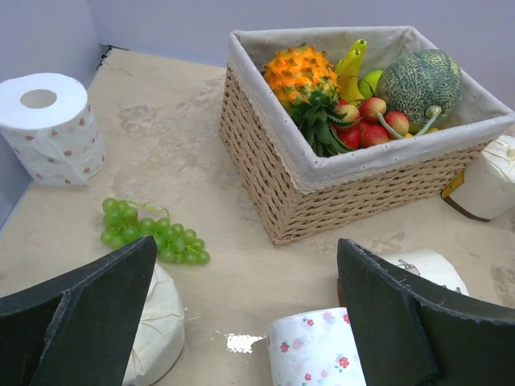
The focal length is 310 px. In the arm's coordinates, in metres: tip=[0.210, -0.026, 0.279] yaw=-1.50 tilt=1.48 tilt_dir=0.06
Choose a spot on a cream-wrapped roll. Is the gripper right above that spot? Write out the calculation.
Cream-wrapped roll: at (158, 345)
Where the gripper would land: (215, 353)
Error right in the image ~ -0.052 m
Error up in the image ~ -0.014 m (measured in the arm's xy plane; from this camera angle, the point appears above the landing spot)
Image right, in the arm's axes = (cos(yaw), sin(yaw)) = (cos(-1.50), sin(-1.50)) = (0.071, -0.997)
Image up, in the arm's axes = (-sin(yaw), cos(yaw)) = (0.997, 0.071)
Move = error right * image right + error up * image up = -0.052 * (0.071, -0.997) + (-0.014) * (0.997, 0.071) = (-0.018, 0.051) m
New position = tip + move = (0.210, -0.026) + (-0.018, 0.051) = (0.192, 0.025) m
Length of the move = sqrt((-0.018)**2 + 0.051**2) = 0.054 m
Lined up (within 0.02 m)? 0.054 >= 0.02, so no
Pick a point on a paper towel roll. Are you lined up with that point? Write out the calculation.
Paper towel roll: at (49, 126)
Where the gripper would land: (215, 353)
Error right in the image ~ -0.220 m
Error up in the image ~ 0.214 m
Image right, in the arm's axes = (cos(yaw), sin(yaw)) = (cos(-1.50), sin(-1.50)) = (0.071, -0.997)
Image up, in the arm's axes = (-sin(yaw), cos(yaw)) = (0.997, 0.071)
Move = error right * image right + error up * image up = -0.220 * (0.071, -0.997) + 0.214 * (0.997, 0.071) = (0.198, 0.235) m
New position = tip + move = (0.210, -0.026) + (0.198, 0.235) = (0.408, 0.209) m
Length of the move = sqrt(0.198**2 + 0.235**2) = 0.307 m
Lined up (within 0.02 m)? 0.307 >= 0.02, so no
